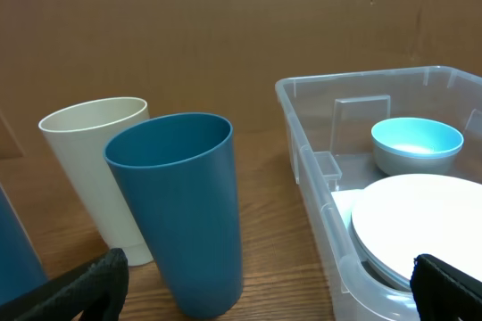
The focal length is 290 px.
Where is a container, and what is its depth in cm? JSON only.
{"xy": [336, 105], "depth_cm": 45.8}
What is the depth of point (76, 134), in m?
0.228
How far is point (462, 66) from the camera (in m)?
0.616
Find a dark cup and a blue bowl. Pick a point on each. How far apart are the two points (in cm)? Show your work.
Dark cup: pixel (195, 201), depth ≈ 18.7 cm
Blue bowl: pixel (419, 143), depth ≈ 43.5 cm
Gap across the image ≈ 27.6 cm
Depth gap = 43.5 - 18.7 = 24.8 cm
Total distance = sqrt(gap across the image^2 + depth gap^2) = sqrt(27.6^2 + 24.8^2) = 37.1 cm
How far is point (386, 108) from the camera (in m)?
0.467
